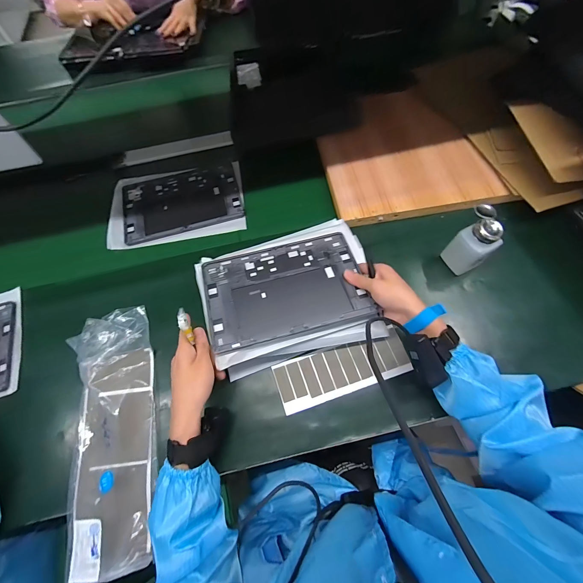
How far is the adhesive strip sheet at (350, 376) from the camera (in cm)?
48.2
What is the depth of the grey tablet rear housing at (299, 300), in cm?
47.7
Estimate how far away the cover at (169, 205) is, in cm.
65.1
